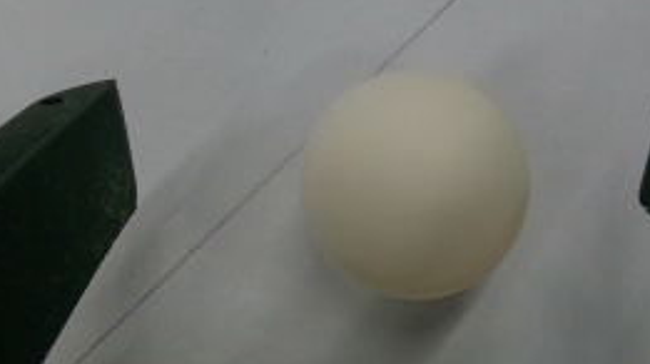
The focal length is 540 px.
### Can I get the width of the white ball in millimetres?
38

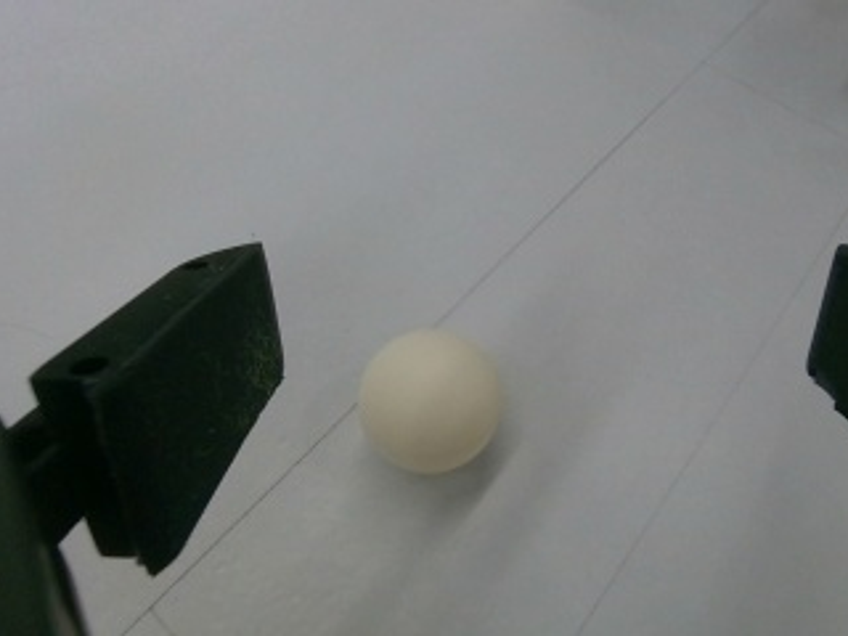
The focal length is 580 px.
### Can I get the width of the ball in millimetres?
39

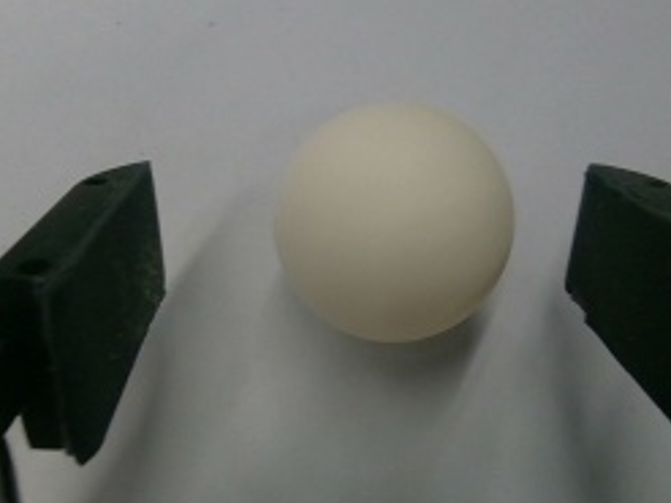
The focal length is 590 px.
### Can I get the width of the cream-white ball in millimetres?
37

